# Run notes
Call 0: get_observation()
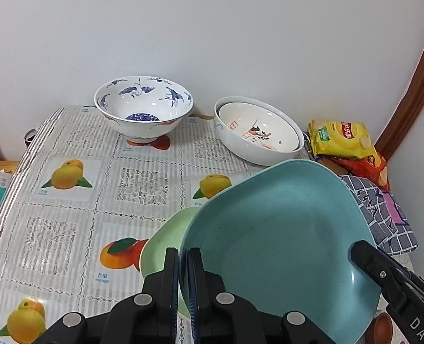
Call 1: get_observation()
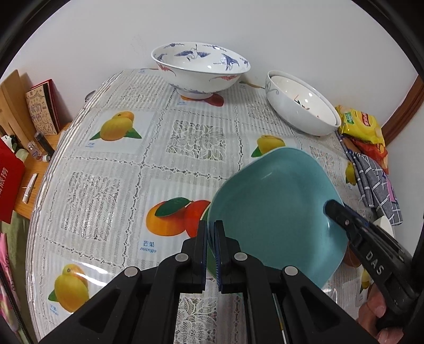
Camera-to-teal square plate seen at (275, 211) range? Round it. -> The photo places the teal square plate seen at (275, 211) at a depth of 0.15 meters.
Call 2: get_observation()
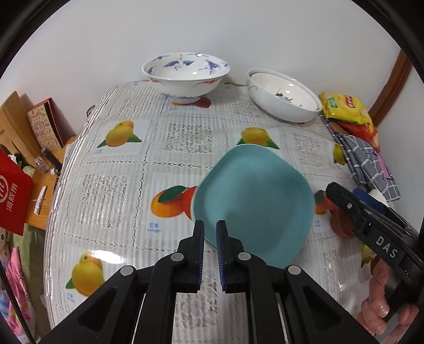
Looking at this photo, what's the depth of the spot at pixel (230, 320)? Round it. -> The spot at pixel (230, 320) is at a depth of 0.14 meters.
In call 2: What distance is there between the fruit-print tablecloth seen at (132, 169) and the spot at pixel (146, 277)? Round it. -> The Euclidean distance from the fruit-print tablecloth seen at (132, 169) to the spot at pixel (146, 277) measures 0.19 meters.
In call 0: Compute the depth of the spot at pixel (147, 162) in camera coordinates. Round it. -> As far as I can tell, the spot at pixel (147, 162) is 0.38 meters from the camera.
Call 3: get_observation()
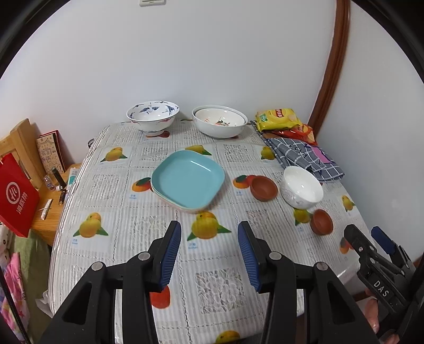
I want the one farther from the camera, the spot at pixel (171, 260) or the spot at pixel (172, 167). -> Depth comparison of the spot at pixel (171, 260) and the spot at pixel (172, 167): the farther is the spot at pixel (172, 167).
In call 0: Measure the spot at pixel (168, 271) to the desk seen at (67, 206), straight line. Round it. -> The real-world distance between the spot at pixel (168, 271) and the desk seen at (67, 206) is approximately 0.27 meters.
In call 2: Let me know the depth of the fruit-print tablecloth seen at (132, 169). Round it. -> Along the camera's viewing axis, the fruit-print tablecloth seen at (132, 169) is 0.23 meters out.
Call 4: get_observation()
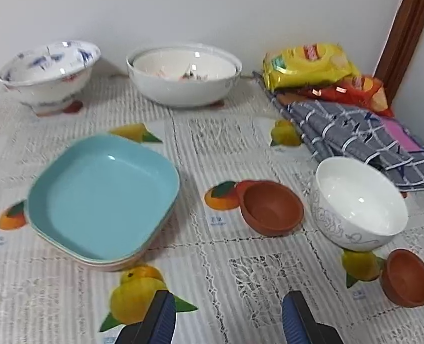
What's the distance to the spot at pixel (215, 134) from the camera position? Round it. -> In this image, the depth of the spot at pixel (215, 134) is roughly 0.46 meters.
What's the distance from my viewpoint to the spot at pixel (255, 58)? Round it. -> As far as I can tell, the spot at pixel (255, 58) is 0.65 meters from the camera.
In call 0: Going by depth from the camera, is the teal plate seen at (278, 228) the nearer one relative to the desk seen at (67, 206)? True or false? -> true
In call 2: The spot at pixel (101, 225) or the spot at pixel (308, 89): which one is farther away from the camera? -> Between the spot at pixel (101, 225) and the spot at pixel (308, 89), the object deeper in the scene is the spot at pixel (308, 89).
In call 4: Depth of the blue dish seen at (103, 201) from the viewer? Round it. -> The photo places the blue dish seen at (103, 201) at a depth of 0.31 meters.
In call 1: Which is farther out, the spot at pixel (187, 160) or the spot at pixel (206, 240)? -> Between the spot at pixel (206, 240) and the spot at pixel (187, 160), the one that lies farther from the camera is the spot at pixel (187, 160).
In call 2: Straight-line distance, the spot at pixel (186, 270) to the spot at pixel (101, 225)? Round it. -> The direct distance between the spot at pixel (186, 270) and the spot at pixel (101, 225) works out to 0.17 meters.
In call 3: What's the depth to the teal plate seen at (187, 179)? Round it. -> As far as I can tell, the teal plate seen at (187, 179) is 0.37 meters from the camera.
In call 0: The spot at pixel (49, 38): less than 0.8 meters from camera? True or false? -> true
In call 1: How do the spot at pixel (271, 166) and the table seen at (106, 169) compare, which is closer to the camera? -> Of the spot at pixel (271, 166) and the table seen at (106, 169), the lower depth value goes to the spot at pixel (271, 166).
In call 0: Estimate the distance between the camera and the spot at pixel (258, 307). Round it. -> The spot at pixel (258, 307) sits 0.13 meters from the camera.
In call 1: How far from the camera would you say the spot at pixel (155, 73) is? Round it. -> Measured from the camera, the spot at pixel (155, 73) is 0.30 meters away.
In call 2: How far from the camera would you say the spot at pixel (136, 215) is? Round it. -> Measured from the camera, the spot at pixel (136, 215) is 0.20 meters away.
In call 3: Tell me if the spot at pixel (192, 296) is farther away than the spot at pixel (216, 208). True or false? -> false
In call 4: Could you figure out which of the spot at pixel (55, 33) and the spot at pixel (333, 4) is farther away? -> When the spot at pixel (55, 33) and the spot at pixel (333, 4) are compared by camera distance, the farther is the spot at pixel (333, 4).
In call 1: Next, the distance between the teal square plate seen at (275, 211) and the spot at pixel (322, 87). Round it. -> distance from the teal square plate seen at (275, 211) to the spot at pixel (322, 87) is roughly 0.44 meters
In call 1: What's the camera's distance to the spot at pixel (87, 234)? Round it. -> Looking through the camera, the spot at pixel (87, 234) is about 0.14 meters away.
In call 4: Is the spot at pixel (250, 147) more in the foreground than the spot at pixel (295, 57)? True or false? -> true
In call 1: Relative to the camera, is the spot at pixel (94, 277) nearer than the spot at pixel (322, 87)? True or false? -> true
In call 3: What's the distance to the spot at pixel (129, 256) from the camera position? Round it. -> The depth at the spot at pixel (129, 256) is 0.25 meters.
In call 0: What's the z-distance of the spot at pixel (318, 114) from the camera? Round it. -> The estimated depth of the spot at pixel (318, 114) from the camera is 0.58 meters.
